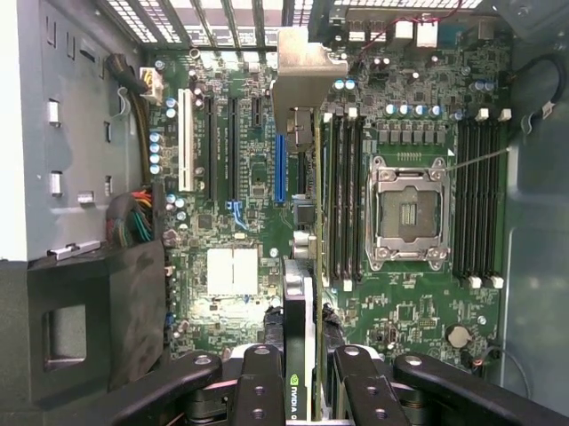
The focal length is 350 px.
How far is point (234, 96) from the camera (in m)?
0.306
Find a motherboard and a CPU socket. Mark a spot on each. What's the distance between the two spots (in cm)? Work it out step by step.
Motherboard: pixel (412, 265), depth ≈ 32.1 cm
CPU socket: pixel (407, 200), depth ≈ 31.4 cm
Offset across the image ≈ 6.1 cm
Depth offset = 32.1 - 31.4 = 0.7 cm
Total distance = √(offset across the image² + depth offset²) = √(6.1² + 0.7²) = 6.1 cm
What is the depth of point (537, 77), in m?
0.281
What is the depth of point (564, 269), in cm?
25.5
